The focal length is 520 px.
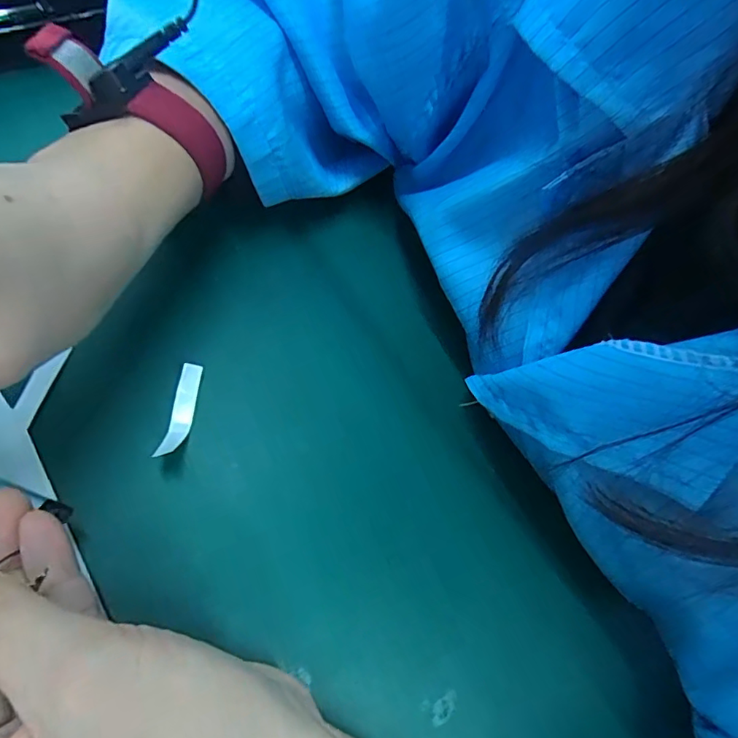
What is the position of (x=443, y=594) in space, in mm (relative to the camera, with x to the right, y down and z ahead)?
(30, 91, 208)

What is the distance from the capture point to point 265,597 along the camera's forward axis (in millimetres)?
194

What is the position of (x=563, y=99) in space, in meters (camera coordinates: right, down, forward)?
(0.066, -0.092, 0.176)

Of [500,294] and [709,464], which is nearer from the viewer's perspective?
[709,464]

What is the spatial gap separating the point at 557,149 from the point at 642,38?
38 millimetres

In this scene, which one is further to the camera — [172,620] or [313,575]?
[313,575]

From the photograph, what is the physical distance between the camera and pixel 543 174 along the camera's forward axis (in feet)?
0.606

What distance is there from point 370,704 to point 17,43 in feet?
1.157

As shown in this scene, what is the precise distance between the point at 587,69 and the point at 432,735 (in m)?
0.224

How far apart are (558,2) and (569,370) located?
0.114 meters

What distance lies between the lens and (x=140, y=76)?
186 millimetres

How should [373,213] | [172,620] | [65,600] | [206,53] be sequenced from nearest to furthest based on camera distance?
[65,600] → [172,620] → [206,53] → [373,213]

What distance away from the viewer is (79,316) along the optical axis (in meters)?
0.157

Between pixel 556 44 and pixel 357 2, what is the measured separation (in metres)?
0.095

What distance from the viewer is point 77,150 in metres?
0.174

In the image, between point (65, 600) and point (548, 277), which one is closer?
point (65, 600)

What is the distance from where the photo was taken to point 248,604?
0.627ft

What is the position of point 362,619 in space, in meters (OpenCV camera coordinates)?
(-0.002, 0.096, 0.197)

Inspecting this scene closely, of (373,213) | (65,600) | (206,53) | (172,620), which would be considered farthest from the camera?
(373,213)

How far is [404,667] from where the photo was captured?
7.47 inches

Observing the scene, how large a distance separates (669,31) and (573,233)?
0.206 ft

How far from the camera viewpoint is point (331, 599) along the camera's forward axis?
20.0 cm

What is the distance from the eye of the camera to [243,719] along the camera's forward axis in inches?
4.34
